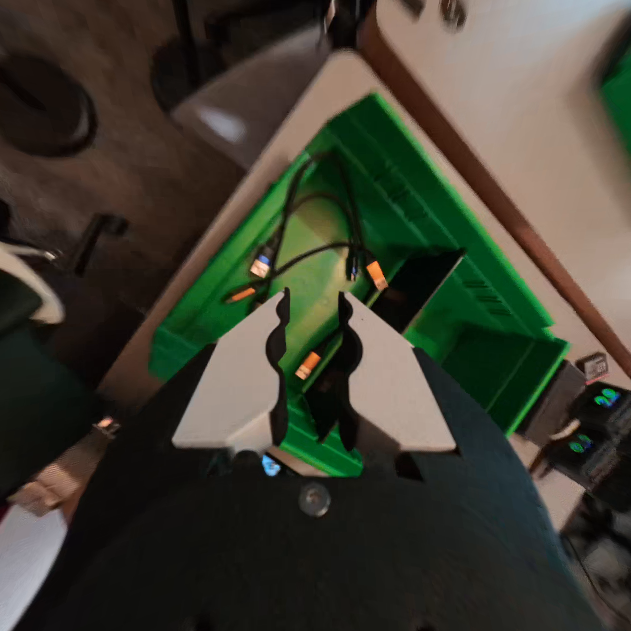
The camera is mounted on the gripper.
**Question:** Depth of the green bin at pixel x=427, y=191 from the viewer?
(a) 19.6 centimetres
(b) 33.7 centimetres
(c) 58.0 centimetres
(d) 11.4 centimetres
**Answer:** a

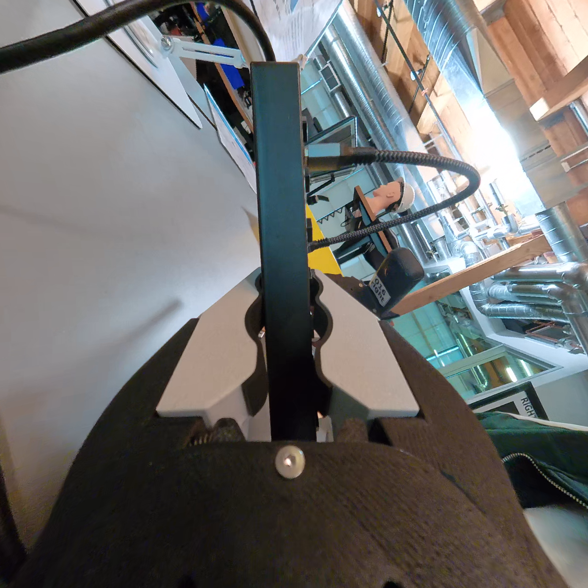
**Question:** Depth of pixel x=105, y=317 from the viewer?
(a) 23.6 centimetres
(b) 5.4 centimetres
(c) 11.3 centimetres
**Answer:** c

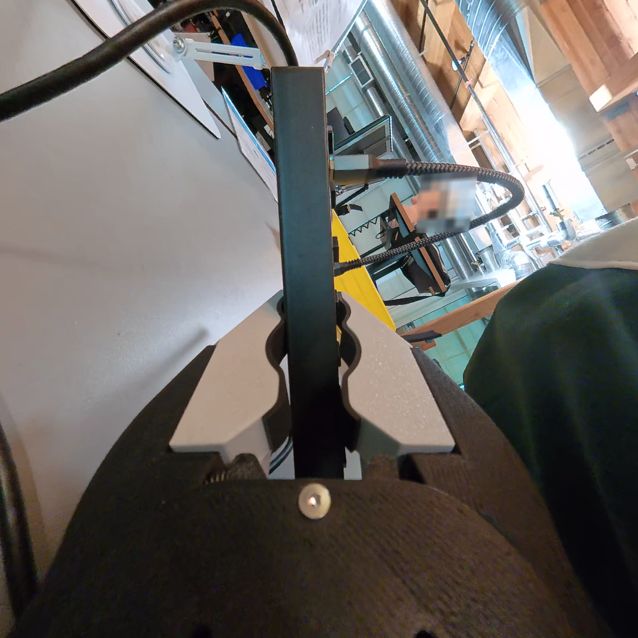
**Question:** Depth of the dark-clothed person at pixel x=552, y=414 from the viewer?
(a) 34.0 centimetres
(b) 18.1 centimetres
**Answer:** b

